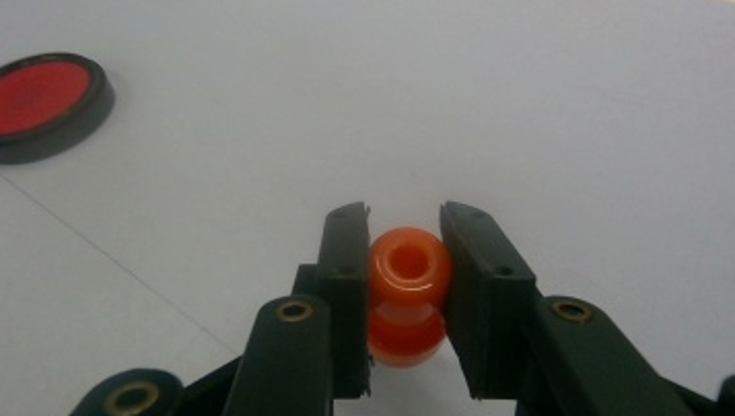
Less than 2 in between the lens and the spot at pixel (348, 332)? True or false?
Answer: false
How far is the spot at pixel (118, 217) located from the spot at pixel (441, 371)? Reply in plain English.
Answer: They're about 5.5 in apart.
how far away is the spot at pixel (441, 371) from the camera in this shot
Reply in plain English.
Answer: I'd say 5.3 in.
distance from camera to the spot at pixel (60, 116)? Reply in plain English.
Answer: I'd estimate 7.9 in.
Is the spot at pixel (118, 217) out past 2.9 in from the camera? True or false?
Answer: true
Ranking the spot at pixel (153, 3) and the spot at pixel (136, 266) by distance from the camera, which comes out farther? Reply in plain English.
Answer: I think the spot at pixel (153, 3).
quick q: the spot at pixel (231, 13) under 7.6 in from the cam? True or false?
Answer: false
